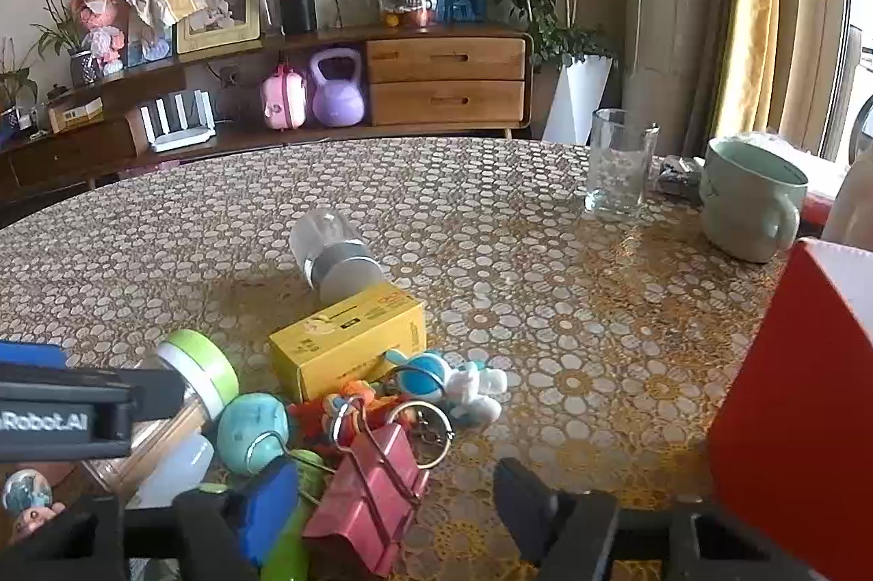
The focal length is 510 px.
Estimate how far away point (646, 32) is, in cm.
130.8
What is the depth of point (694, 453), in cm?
20.5
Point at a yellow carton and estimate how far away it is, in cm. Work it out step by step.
Location: (339, 342)
Endpoints: (277, 377), (422, 307)
Size in pixels = sqrt((422 - 277)^2 + (377 - 307)^2) = 161 px
Actual size: about 7.6 cm
Depth = focal length * actual size / size in pixels = 510 * 7.6 / 161 = 24.1 cm
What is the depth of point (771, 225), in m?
0.278
